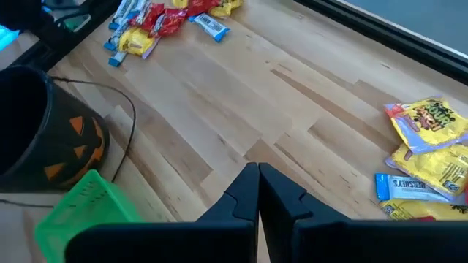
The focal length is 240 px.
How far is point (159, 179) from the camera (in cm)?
37.1
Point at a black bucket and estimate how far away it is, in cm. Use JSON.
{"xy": [54, 131], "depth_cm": 29.1}
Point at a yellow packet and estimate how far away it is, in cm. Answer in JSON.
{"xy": [431, 127], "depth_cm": 29.5}
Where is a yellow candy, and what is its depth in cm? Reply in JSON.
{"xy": [437, 167], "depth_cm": 27.6}
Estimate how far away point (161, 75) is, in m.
0.445
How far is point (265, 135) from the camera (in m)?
0.357
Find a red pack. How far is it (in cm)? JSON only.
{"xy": [170, 21], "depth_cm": 46.2}
